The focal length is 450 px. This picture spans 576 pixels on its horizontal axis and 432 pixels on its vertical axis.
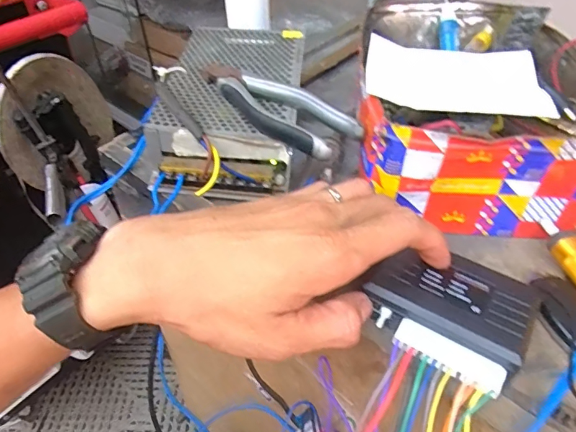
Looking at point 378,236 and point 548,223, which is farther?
point 548,223

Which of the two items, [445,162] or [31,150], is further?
[31,150]

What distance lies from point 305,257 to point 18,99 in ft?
1.50

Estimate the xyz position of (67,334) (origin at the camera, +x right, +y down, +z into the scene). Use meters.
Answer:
(-0.112, 0.060, 0.218)

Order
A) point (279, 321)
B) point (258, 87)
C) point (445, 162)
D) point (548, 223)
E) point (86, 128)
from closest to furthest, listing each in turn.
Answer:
point (279, 321) < point (445, 162) < point (548, 223) < point (258, 87) < point (86, 128)

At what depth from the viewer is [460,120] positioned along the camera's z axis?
1.034ft

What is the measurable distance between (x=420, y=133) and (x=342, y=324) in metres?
0.13

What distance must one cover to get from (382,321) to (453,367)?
1.65 inches

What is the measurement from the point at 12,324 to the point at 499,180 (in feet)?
0.98

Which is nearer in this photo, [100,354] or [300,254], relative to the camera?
[300,254]

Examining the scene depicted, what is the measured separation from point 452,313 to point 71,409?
902 mm

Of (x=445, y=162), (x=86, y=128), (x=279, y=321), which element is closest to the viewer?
(x=279, y=321)

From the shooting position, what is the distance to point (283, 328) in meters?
0.21

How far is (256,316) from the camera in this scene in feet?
0.70

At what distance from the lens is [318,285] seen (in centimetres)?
21.9

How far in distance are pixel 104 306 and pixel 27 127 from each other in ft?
1.35

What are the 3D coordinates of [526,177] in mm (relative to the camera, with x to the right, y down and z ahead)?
(147, -24, 289)

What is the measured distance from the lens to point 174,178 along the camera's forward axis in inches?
13.31

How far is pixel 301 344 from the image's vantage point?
21.7 centimetres

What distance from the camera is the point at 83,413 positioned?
88.1 cm

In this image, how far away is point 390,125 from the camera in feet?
0.91

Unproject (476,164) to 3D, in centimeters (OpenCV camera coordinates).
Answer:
(11.5, -3.1, 28.4)

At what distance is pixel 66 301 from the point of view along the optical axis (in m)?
0.21
